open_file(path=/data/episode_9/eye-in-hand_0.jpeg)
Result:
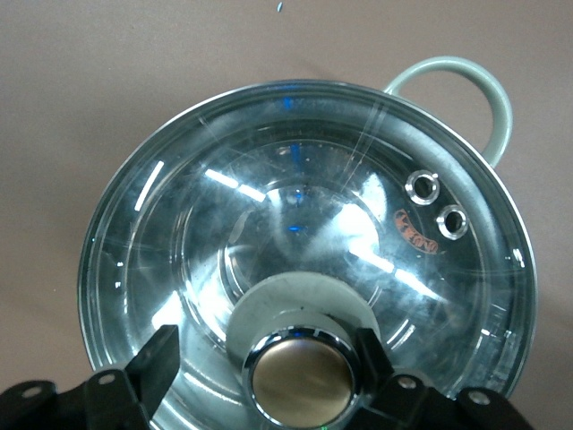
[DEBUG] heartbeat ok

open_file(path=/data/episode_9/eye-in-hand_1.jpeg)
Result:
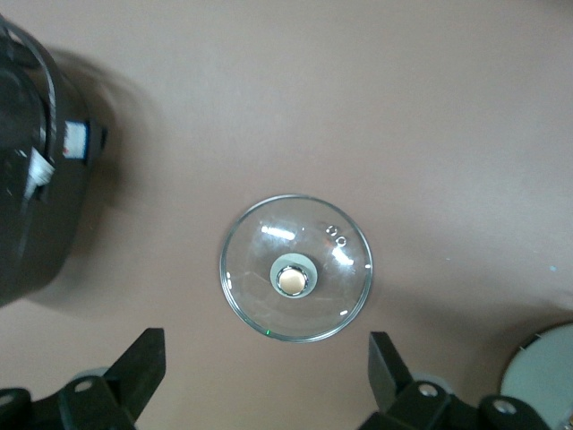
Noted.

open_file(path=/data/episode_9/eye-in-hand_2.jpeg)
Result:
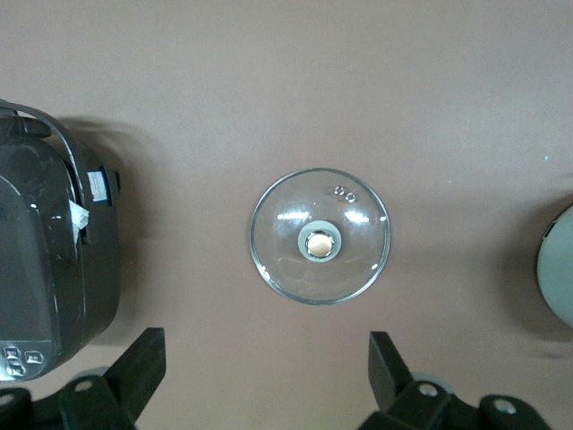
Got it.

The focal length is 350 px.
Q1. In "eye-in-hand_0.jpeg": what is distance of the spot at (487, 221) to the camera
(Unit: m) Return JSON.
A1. {"estimate_m": 0.170}

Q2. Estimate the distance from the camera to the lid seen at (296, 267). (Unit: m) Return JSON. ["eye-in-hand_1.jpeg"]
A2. {"estimate_m": 0.508}

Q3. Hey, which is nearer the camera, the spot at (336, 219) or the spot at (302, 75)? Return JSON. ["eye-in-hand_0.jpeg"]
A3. {"estimate": "spot at (336, 219)"}

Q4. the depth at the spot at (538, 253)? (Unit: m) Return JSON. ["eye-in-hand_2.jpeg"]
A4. {"estimate_m": 0.584}

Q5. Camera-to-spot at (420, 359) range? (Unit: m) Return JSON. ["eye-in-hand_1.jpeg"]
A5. {"estimate_m": 0.563}

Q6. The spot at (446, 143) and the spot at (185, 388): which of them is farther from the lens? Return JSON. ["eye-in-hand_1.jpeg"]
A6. {"estimate": "spot at (185, 388)"}

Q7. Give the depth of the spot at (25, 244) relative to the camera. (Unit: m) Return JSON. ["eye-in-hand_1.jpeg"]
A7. {"estimate_m": 0.430}

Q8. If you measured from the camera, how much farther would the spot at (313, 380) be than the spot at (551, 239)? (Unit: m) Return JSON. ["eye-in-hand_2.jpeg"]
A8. {"estimate_m": 0.095}

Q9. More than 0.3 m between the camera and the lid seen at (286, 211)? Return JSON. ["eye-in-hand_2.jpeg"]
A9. {"estimate": true}

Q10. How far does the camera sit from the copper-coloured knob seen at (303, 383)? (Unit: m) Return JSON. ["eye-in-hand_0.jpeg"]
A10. {"estimate_m": 0.131}

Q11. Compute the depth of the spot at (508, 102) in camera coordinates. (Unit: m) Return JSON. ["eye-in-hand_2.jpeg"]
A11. {"estimate_m": 0.551}

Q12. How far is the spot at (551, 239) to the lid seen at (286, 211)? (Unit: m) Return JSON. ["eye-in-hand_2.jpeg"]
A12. {"estimate_m": 0.431}

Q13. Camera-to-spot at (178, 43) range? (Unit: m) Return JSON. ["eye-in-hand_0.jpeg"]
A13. {"estimate_m": 0.286}

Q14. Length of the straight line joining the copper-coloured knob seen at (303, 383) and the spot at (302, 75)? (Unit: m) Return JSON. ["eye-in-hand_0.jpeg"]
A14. {"estimate_m": 0.239}

